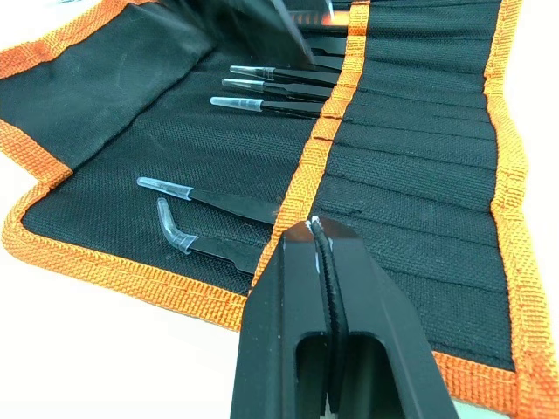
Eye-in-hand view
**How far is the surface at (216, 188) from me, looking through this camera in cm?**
12.3 cm

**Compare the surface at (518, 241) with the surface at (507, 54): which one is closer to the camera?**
the surface at (518, 241)

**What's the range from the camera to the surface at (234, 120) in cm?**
14.8 cm

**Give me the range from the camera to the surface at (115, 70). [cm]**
16.5 cm

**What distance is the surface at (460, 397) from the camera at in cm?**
7.5 cm

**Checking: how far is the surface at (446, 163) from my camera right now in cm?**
12.1 cm

